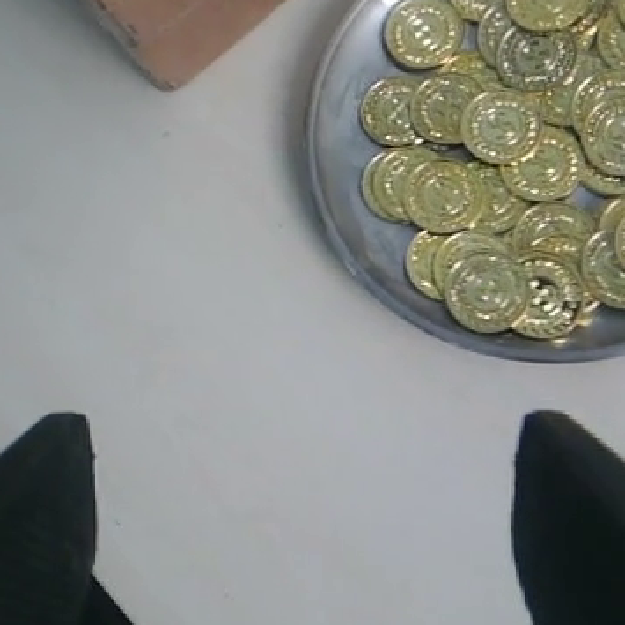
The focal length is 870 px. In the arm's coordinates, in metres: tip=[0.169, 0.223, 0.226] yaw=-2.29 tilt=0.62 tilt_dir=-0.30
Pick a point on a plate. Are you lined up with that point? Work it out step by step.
Plate: pixel (368, 243)
Where the gripper would land if lowered vertically: (456, 435)
Offset right in the image ≈ -0.035 m
Offset up in the image ≈ 0.080 m
Image right, in the arm's axes = (cos(yaw), sin(yaw)) = (cos(-2.29), sin(-2.29)) = (-0.659, -0.752)
Image up, in the arm's axes = (-sin(yaw), cos(yaw)) = (0.752, -0.659)
Move = offset right × image right + offset up × image up = -0.035 × (-0.659, -0.752) + 0.080 × (0.752, -0.659) = (0.083, -0.026) m
Goal = tip + move = (0.169, 0.223) + (0.083, -0.026) = (0.252, 0.197) m
Distance to move = √(0.083² + (-0.026)²) = 0.087 m
Lined up (within 0.02 m)? 0.087 ≥ 0.02, so no
